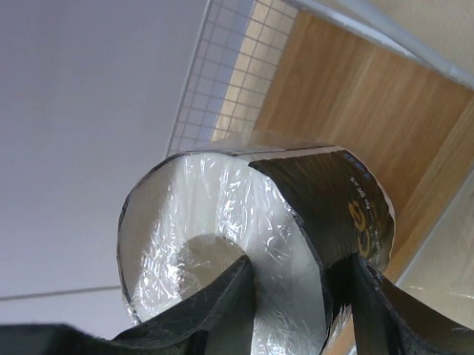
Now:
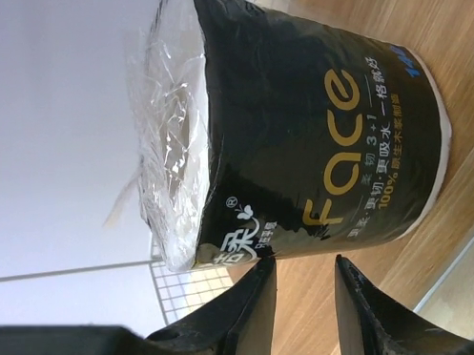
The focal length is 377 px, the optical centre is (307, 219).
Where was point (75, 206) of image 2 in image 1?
[56, 234]
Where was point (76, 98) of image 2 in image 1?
[75, 132]
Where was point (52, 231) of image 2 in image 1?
[28, 259]
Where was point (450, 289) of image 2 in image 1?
[413, 279]
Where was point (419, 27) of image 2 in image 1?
[384, 88]
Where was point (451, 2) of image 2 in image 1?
[406, 74]
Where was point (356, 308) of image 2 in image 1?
on the gripper
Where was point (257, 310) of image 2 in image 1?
on the gripper
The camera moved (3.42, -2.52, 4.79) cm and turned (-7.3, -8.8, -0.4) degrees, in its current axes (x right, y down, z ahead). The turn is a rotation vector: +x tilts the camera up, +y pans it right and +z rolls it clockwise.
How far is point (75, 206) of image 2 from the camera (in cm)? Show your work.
In image 1: (56, 234)
Lens distortion: small
Without the rotation = (56, 234) rotated by (7.3, 8.8, 0.4) degrees = (132, 185)
Parallax in x = 132 - 75 = 57 px
Pixels from centre = 132 - 307 = -175 px
Depth = (focal length * move right - pixels from centre * move ahead) / parallax = (377 * 3.42 - (-175) * 4.79) / 57 = (1289.34 - (-838.25)) / 57 = 2127.59 / 57 = 37.3 cm
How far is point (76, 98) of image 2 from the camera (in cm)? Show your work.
In image 1: (75, 132)
Lens distortion: small
Without the rotation = (75, 132) rotated by (7.3, 8.8, 0.4) degrees = (142, 87)
Parallax in x = 142 - 76 = 66 px
Pixels from centre = 142 - 307 = -165 px
Depth = (focal length * move right - pixels from centre * move ahead) / parallax = (377 * 3.42 - (-165) * 4.79) / 66 = (1289.34 - (-790.35)) / 66 = 2079.69 / 66 = 31.5 cm
